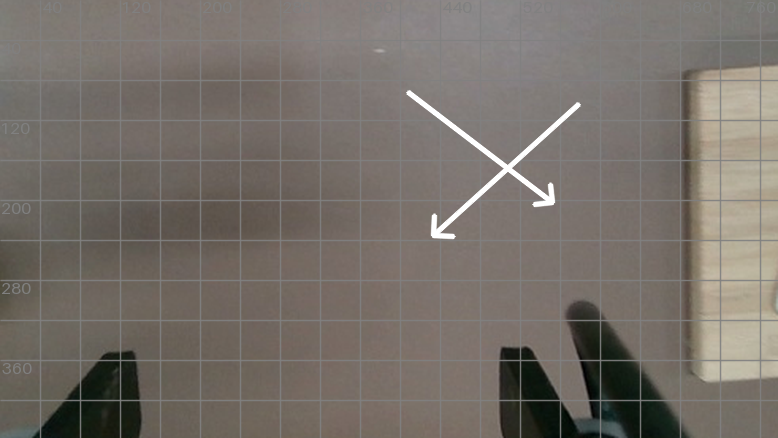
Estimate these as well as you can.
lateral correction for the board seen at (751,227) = Right
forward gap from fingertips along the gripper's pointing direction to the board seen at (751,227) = 0.28 meters
